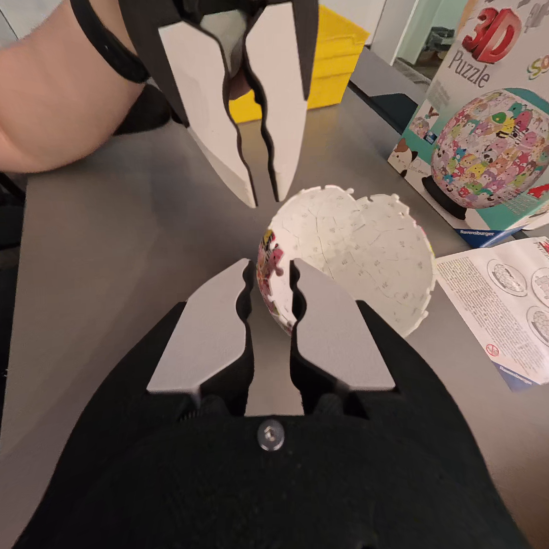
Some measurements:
**Question:** Estimate the distance from the camera to the point at x=540, y=165. (Unit: m) Leave out the unit.
**Answer:** 0.223

**Question:** What's the difference between how far the point at x=150, y=195 is and how far the point at x=189, y=72 is from the camera, in m? Leave out the unit.
**Answer:** 0.179

**Question:** Determine whether the point at x=516, y=312 or the point at x=118, y=439 is closer to the camera.
**Answer:** point at x=118, y=439

**Question:** How far from the camera would you say the point at x=384, y=248 is, in m? Leave out the unit.
**Answer:** 0.193

